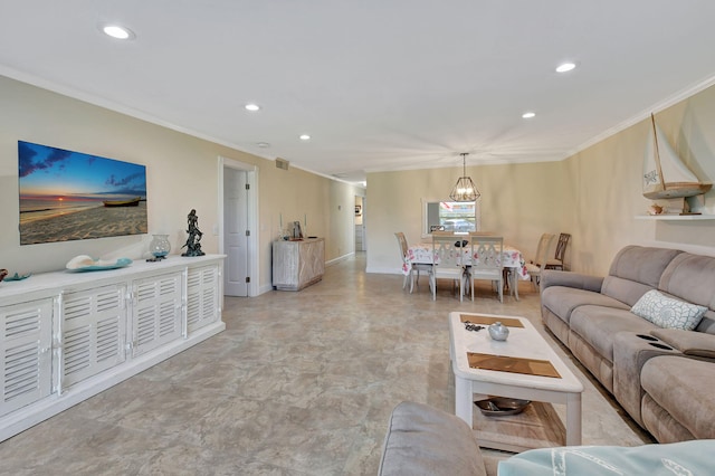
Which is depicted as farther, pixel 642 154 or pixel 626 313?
pixel 642 154

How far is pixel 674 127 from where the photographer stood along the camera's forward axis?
9.83 ft

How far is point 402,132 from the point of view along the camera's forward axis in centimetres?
405

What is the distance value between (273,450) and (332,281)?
466 centimetres

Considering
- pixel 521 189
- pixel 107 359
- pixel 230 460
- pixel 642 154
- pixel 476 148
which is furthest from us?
pixel 521 189

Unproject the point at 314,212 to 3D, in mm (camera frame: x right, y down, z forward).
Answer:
(-995, -581, 7301)

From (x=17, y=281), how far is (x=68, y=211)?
67 cm

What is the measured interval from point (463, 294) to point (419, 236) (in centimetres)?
211

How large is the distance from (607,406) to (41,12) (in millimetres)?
4113

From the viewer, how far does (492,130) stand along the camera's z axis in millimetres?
3998

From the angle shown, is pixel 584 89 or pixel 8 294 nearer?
pixel 8 294

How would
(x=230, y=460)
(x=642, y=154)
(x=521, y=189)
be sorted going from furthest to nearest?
(x=521, y=189)
(x=642, y=154)
(x=230, y=460)

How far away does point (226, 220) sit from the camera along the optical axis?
5.18 metres

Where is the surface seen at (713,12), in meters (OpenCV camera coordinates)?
(1.96, -1.24, 1.74)

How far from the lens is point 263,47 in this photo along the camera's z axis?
6.76 feet

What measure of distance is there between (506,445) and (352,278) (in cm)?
497

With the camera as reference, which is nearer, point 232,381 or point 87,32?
point 87,32

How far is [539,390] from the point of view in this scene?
155 centimetres

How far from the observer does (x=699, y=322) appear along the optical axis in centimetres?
212

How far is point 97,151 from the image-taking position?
282cm

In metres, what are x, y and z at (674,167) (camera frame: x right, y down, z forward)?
(2.78, -0.62, 2.77)

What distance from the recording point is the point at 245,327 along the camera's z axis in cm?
369

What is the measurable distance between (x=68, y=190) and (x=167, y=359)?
163 centimetres
